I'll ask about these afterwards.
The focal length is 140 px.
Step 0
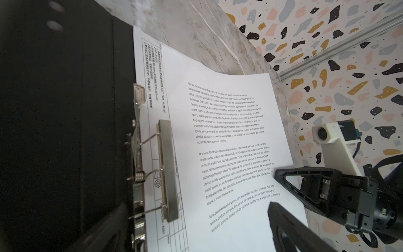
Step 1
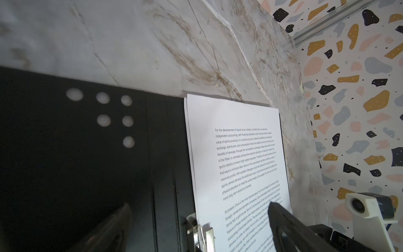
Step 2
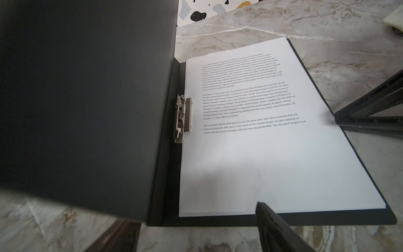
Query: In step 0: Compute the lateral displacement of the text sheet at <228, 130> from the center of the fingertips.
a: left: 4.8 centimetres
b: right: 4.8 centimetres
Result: b
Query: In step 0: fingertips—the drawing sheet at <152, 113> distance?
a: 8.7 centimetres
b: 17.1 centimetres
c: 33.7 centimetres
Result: a
